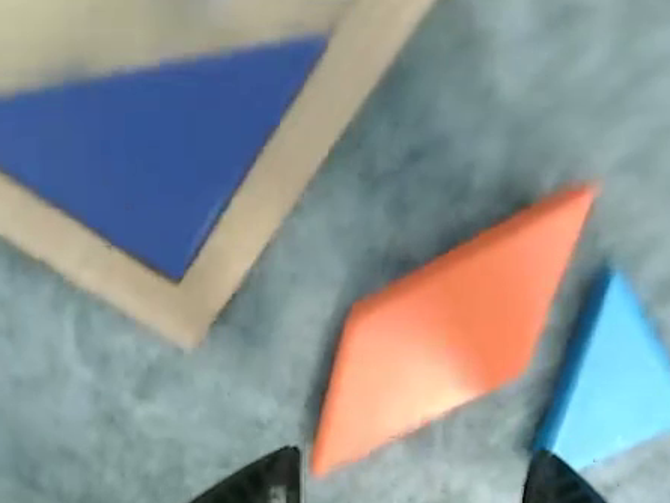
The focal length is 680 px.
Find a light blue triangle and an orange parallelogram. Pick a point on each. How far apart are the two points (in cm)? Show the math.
Light blue triangle: pixel (615, 377), depth ≈ 12.7 cm
Orange parallelogram: pixel (447, 333), depth ≈ 12.3 cm
Gap across the image ≈ 3.3 cm
Depth gap = 12.7 - 12.3 = 0.4 cm
Distance = sqrt(gap across the image^2 + depth gap^2) = sqrt(3.3^2 + 0.4^2) = 3.3 cm
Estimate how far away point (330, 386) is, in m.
0.129
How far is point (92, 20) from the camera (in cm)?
11.1
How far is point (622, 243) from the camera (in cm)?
12.5
